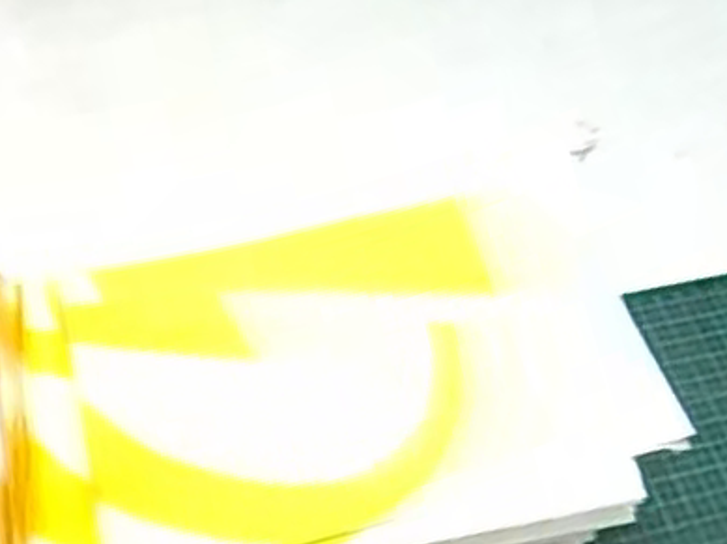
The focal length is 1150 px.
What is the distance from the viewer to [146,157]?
1.911 ft

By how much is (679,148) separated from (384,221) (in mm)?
230

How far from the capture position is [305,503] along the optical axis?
0.335 meters

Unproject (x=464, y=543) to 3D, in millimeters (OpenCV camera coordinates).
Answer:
(30, 81, 343)

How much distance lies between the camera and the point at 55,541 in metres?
0.332

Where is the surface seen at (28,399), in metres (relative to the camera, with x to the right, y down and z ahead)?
(-0.103, 0.039, 0.362)

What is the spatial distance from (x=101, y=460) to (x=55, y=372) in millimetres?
38

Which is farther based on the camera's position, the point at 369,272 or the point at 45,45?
the point at 45,45

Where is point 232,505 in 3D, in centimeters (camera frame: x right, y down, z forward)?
(-3.8, 6.7, 33.5)

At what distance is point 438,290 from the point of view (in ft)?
1.257

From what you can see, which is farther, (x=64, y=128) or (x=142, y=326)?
(x=64, y=128)

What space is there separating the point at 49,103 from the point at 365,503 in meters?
0.317

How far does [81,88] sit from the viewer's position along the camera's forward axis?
0.568 m

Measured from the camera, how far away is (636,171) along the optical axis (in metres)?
0.559

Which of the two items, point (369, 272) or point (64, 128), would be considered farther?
point (64, 128)

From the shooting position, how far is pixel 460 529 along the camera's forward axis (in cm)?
33.5

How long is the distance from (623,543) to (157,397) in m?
0.188

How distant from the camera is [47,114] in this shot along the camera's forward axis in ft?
1.859

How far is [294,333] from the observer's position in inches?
14.80

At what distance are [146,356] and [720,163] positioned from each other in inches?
12.80

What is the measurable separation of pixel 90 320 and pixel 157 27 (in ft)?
0.898
